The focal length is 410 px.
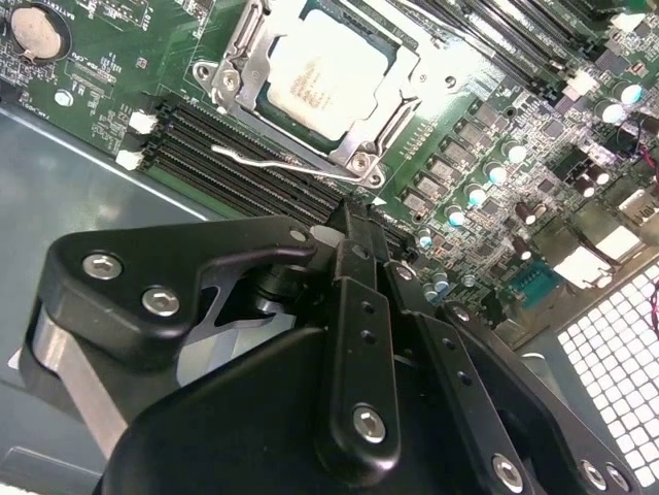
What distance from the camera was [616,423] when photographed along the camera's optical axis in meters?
0.163

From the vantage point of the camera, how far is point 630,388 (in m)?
0.165

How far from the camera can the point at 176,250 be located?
83mm

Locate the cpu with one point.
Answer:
[327,75]

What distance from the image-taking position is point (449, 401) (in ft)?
0.246

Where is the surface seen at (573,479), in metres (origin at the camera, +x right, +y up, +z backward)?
(0.046, -0.043, -0.075)

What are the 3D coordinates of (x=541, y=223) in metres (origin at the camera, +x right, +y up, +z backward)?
(0.113, 0.012, -0.214)

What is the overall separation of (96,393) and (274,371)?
0.029 m

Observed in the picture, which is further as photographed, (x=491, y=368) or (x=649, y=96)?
(x=649, y=96)

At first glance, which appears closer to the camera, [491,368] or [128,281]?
[128,281]

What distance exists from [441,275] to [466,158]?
0.230 feet

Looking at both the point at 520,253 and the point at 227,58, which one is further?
the point at 520,253

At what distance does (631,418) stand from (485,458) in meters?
0.139

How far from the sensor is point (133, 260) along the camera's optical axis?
75 mm

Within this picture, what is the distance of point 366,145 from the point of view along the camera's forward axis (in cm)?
19.3

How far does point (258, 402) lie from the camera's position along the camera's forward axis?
66 millimetres

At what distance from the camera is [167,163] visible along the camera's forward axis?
20.2 cm

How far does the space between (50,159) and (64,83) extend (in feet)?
0.125
